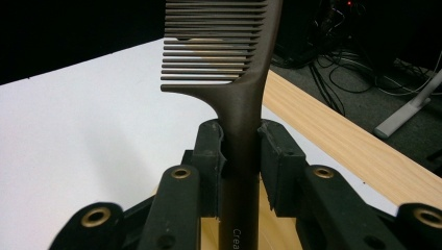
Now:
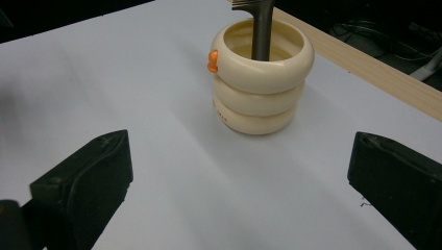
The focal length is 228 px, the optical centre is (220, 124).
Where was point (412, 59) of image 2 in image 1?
[397, 94]
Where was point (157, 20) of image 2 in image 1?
[103, 86]
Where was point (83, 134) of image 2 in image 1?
out of view
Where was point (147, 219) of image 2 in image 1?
out of view
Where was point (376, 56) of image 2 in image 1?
[362, 90]
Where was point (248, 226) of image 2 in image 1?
out of view
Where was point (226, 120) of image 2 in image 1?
out of view
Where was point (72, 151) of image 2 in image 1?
out of view
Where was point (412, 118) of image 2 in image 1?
out of view
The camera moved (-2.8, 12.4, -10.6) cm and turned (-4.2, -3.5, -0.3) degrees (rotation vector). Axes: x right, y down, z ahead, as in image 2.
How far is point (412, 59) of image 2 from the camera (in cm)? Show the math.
Match in image 1: (397, 94)
Lens distortion: small
With the camera's turn undone = (397, 94) rotated by (4.2, 3.5, 0.3) degrees = (423, 76)
Parallax in y = 76 - 59 = 17 px
Pixels from centre = 76 - 124 = -48 px
Depth = (focal length * move down - pixels from centre * move ahead) / parallax = (228 * 12.4 - (-48) * (-10.6)) / 17 = (2827.2 - 508.8) / 17 = 2318.4 / 17 = 136.4 cm
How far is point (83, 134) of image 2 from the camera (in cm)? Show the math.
Match in image 1: out of view, so can't triangulate
Depth by eye ~ 27.3 cm
